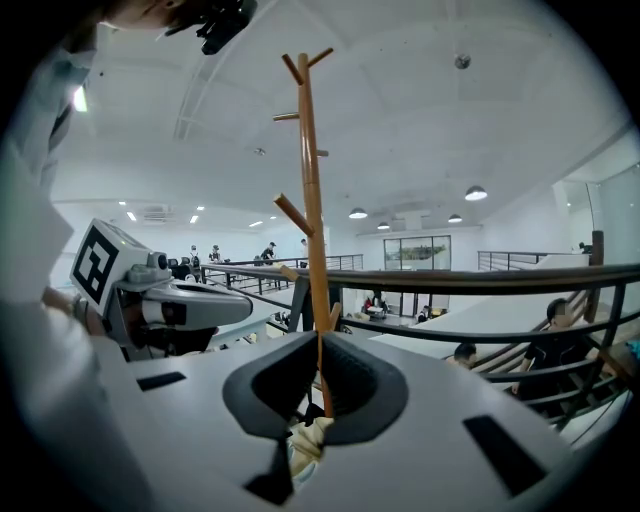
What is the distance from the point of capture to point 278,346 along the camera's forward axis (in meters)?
0.077

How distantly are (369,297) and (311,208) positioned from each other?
7938 millimetres

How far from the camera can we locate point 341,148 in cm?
294.2

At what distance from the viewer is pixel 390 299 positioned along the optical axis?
7.448 m

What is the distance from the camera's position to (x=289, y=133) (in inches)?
93.82

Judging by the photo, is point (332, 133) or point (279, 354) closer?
point (279, 354)

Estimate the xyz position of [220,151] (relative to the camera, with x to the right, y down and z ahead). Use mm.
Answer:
(-2071, -2101, 2373)

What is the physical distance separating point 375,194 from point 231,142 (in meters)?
4.411

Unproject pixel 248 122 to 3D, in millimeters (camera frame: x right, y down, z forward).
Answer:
(-1281, -2301, 1968)

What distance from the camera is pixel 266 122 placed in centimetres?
205.3

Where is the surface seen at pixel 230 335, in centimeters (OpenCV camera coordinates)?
(-46.2, 41.1, 63.8)

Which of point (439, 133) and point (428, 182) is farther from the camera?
point (428, 182)

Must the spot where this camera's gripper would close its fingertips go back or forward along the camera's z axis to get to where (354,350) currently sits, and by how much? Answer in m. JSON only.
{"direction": "back", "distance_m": 0.030}

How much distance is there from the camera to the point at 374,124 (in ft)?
7.478

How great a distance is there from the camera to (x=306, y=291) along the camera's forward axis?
28.6 cm

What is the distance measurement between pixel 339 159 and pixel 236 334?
12.703ft

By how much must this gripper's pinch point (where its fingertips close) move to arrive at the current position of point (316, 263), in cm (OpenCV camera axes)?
(-0.3, -3.6, 17.1)

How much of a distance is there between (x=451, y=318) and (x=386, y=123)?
11.357 feet

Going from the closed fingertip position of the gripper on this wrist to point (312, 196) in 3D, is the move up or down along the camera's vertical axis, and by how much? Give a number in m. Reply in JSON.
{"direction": "up", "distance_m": 0.163}

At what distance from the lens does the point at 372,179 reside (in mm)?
4045

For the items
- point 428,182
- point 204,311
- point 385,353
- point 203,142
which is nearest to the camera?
point 385,353

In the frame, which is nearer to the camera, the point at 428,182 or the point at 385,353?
the point at 385,353

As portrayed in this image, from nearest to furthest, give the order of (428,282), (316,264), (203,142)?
(316,264) < (428,282) < (203,142)

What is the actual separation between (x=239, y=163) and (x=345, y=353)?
393.8 centimetres

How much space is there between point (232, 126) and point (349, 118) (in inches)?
83.00

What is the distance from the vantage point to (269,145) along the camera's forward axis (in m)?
2.581

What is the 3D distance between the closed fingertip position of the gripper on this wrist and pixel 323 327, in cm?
18.6
